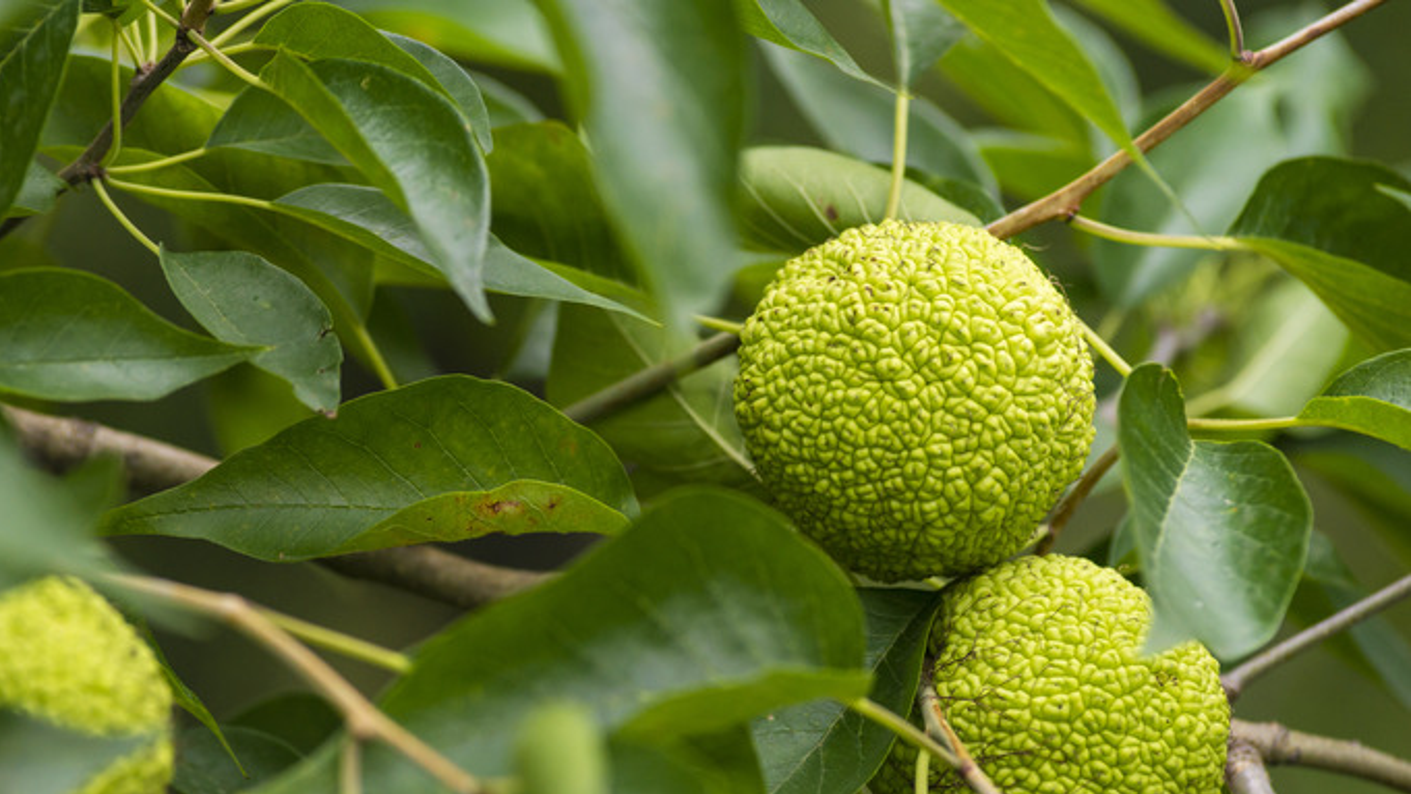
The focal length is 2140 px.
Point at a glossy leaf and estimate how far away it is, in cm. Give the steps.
Position in the image: (400, 479)
Opposite edges: (106, 517), (612, 455)
Apparent size = √((612 - 106)² + (517 - 455)²) = 510 px
Real size ≈ 14.6 cm
Distance = focal length · real size / apparent size = 2140 · 14.6 / 510 = 61.3 cm
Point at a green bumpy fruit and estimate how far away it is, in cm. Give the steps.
Position in the image: (916, 397)
Opposite edges: (796, 260), (1028, 537)
Apparent size = √((1028 - 796)² + (537 - 260)²) = 361 px
Real size ≈ 10.4 cm
Distance = focal length · real size / apparent size = 2140 · 10.4 / 361 = 61.7 cm
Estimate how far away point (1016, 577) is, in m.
0.630
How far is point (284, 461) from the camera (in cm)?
61.1
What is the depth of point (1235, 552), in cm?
56.4
